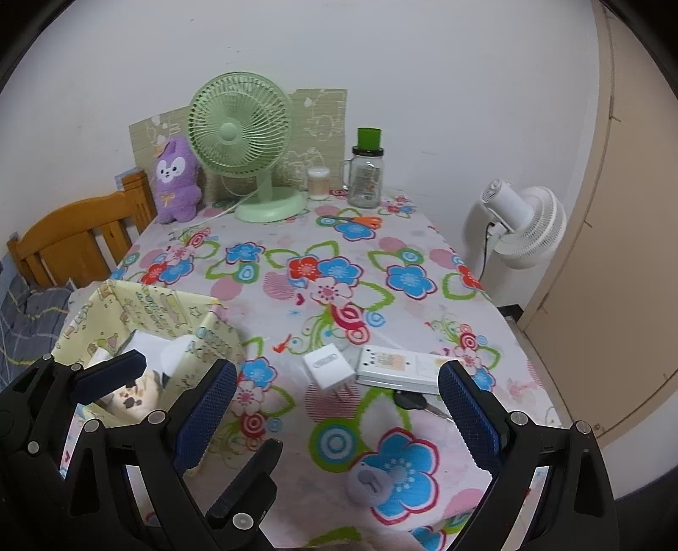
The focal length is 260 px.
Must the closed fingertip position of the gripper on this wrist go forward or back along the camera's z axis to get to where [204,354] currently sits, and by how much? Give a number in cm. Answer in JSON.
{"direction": "forward", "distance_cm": 6.5}

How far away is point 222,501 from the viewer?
0.063 m

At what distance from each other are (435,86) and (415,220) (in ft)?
1.331

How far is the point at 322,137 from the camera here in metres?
0.590

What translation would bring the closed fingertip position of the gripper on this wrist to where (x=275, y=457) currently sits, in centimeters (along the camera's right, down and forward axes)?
(-2.7, 3.5, -3.6)

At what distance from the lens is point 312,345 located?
30.6cm

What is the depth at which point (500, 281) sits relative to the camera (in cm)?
105.7

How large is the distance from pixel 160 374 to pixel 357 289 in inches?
11.54

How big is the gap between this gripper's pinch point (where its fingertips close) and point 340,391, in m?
0.149

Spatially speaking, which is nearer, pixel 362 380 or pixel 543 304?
pixel 362 380

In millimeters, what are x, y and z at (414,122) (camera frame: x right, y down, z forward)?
(210, -455, 581)

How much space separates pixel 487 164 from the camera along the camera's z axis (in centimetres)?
67.4

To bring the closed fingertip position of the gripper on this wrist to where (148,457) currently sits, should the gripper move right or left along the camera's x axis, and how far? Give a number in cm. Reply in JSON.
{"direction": "left", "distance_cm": 5.4}

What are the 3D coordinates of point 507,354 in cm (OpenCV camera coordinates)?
(22.8, 8.6, 28.7)

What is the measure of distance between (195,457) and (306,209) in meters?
0.570

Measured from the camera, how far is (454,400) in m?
0.093

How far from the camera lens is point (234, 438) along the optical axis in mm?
216

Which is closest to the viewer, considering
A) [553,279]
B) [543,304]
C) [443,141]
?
[443,141]

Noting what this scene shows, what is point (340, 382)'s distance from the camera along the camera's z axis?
0.248 m

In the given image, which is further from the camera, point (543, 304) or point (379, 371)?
point (543, 304)

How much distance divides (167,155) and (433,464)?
77.7 cm

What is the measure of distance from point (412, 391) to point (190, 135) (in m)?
0.565

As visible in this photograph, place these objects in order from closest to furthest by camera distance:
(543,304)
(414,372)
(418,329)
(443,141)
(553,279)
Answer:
(414,372)
(418,329)
(443,141)
(553,279)
(543,304)

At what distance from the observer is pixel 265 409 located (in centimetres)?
24.3

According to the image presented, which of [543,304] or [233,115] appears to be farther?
[543,304]

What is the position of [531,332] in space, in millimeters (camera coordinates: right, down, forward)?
(1071, 234, 1131)

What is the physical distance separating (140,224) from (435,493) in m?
0.874
